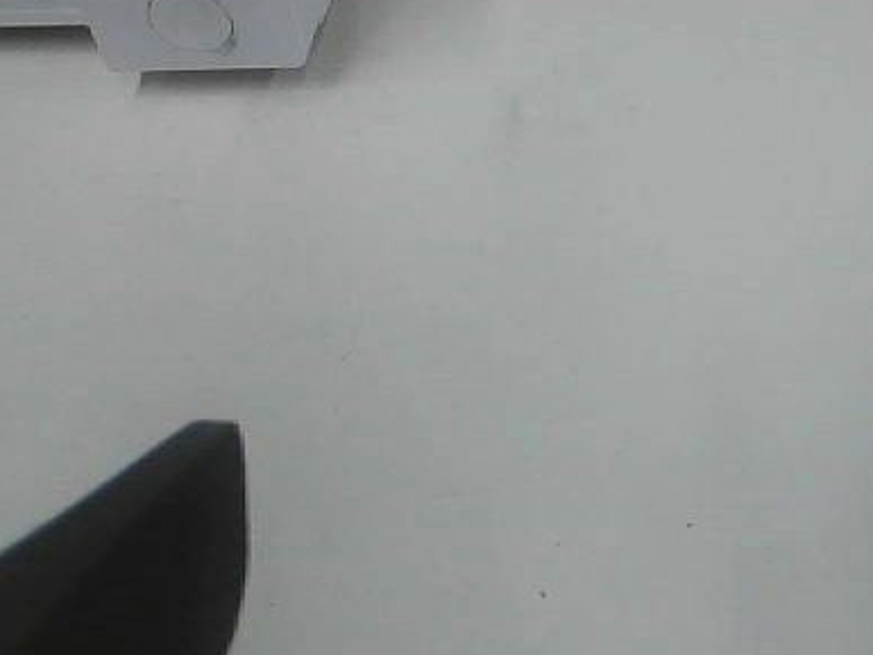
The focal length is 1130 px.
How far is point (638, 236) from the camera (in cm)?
46.7
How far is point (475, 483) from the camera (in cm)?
39.3
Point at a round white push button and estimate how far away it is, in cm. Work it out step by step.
Pixel: (191, 19)
Opposite edges: (150, 20), (232, 20)
Apparent size = 232 - 150 = 82 px
Physical size: about 3.6 cm
Distance from the camera = focal length * physical size / apparent size = 1130 * 3.6 / 82 = 49.6 cm
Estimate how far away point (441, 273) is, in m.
0.46
